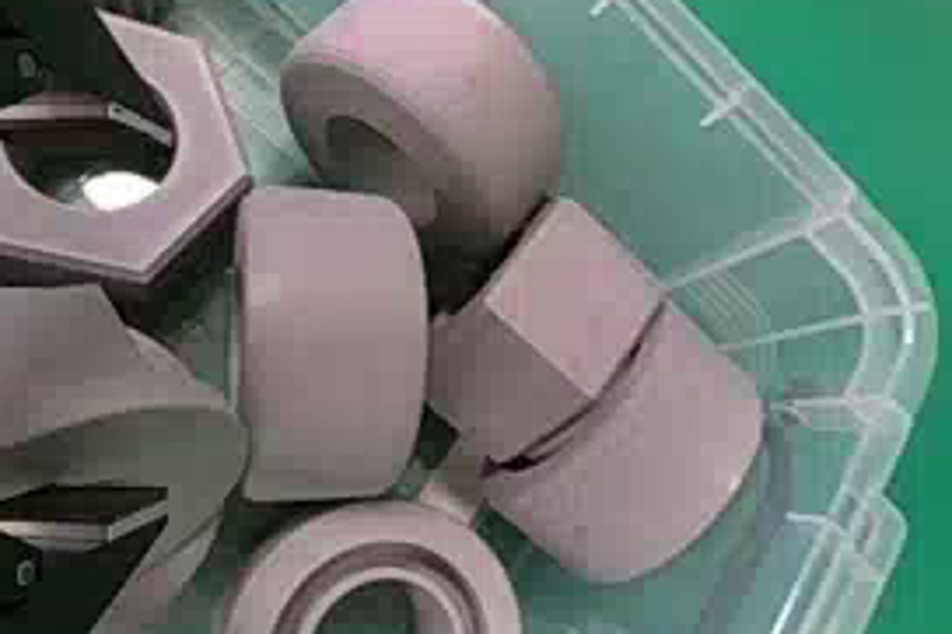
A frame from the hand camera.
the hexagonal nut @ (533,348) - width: 1.9 in.
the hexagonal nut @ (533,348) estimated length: 3.3 in.
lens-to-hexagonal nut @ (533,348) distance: 9.4 in.
